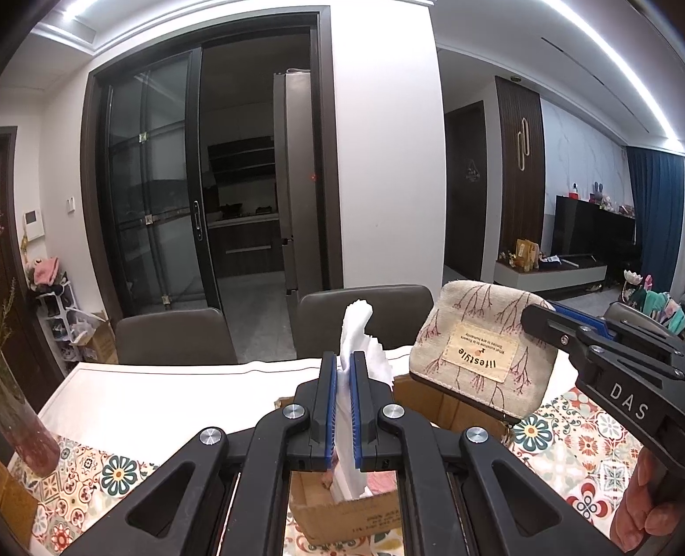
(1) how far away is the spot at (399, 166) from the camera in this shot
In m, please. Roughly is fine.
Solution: 1.3
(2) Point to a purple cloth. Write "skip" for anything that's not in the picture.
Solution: skip
